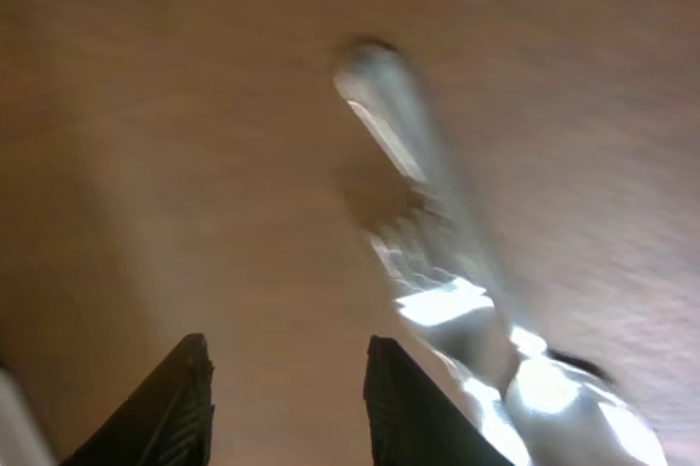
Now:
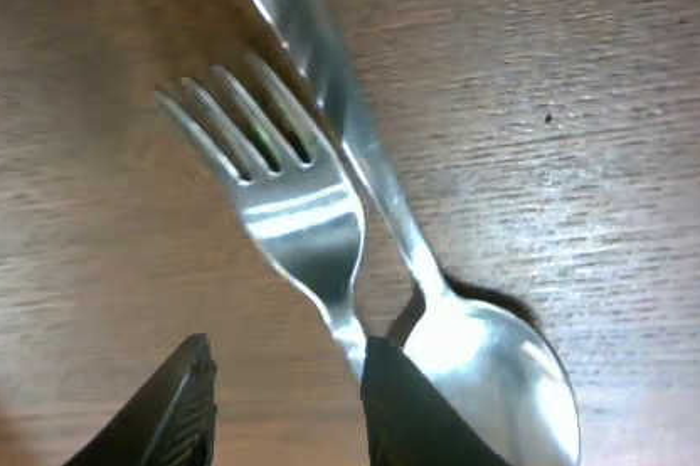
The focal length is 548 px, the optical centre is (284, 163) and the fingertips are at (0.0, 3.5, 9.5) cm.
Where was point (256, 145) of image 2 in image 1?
[419, 262]
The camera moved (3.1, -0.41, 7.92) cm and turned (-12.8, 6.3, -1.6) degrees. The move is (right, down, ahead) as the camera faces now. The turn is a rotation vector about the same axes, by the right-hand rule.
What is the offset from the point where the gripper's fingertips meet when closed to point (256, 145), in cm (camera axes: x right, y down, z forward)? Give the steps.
Same point in image 1: (419, 262)
Lens distortion: small
Corrected for the turn = (419, 262) rotated by (12.8, -6.3, 1.6) degrees = (354, 140)
Shift in x = 354 - 256 = 98 px
Pixels from centre = 354 - 284 = 70 px
Depth = (focal length * move right - pixels from centre * move ahead) / shift = (548 * 3.1 - 70 * 7.92) / 98 = (1698.8 - 554.4) / 98 = 1144.4 / 98 = 11.7 cm
Right of the camera = (x - centre x) * depth / focal length = (256 - 284) * 11.7 / 548 = -0.6 cm
Down from the camera = (y - centre y) * depth / focal length = (145 - 163) * 11.7 / 548 = -0.4 cm
Offset = (right, down, depth) - fingertips = (-0.6, -0.4, 11.7) - (0.0, 3.5, 9.5) = (-0.6, -3.9, 2.2) cm
Is that point where the fingertips would close? no
